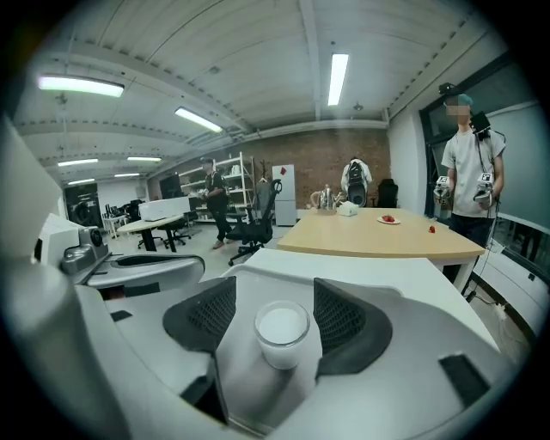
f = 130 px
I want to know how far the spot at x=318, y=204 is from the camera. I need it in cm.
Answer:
103
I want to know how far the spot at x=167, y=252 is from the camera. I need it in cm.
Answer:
209
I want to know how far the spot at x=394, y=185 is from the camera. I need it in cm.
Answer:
237
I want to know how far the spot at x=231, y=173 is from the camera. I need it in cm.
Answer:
349
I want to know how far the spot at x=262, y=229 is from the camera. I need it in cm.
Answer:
159
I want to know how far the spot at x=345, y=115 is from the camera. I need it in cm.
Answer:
251
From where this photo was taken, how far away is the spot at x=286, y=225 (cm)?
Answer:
318
